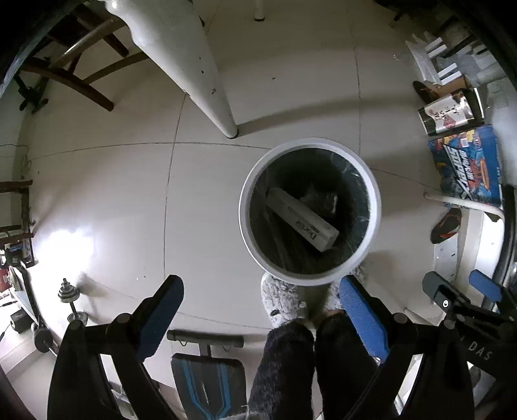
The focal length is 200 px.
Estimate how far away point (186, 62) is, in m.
0.172
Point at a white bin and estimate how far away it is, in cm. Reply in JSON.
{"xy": [310, 147], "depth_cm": 30.9}
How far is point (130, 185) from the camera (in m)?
0.587
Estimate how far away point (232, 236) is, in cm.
59.7
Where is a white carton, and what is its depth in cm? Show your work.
Location: (302, 224)
Edge pixels: (293, 228), (308, 208)
Span in the image = √((308 − 293)² + (228 − 208)²) = 25 px
Physical span ≈ 5.6 cm
Depth = focal length × physical span / span in the image = 200 × 5.6 / 25 = 44.8 cm
